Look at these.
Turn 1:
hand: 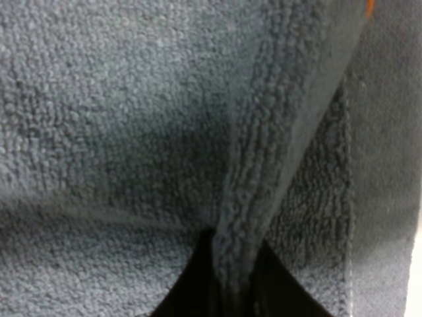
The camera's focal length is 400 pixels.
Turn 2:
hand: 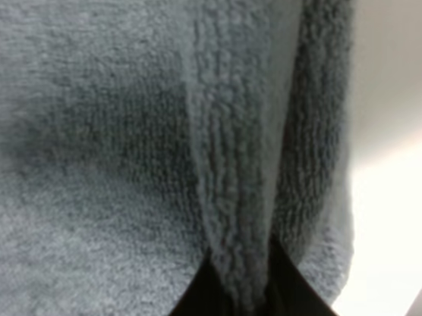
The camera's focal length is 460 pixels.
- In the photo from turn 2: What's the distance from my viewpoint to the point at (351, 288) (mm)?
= 177
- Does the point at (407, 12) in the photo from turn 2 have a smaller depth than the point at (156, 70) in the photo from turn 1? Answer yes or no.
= No
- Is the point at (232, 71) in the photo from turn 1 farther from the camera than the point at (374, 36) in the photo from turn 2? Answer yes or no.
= No
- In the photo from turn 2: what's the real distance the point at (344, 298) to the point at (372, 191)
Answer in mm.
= 45
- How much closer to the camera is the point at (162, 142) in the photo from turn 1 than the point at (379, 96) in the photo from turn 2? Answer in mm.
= 42
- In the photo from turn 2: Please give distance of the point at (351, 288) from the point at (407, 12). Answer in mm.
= 101
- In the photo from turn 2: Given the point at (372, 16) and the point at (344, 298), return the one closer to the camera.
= point at (372, 16)
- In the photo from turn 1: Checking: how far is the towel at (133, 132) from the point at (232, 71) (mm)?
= 30
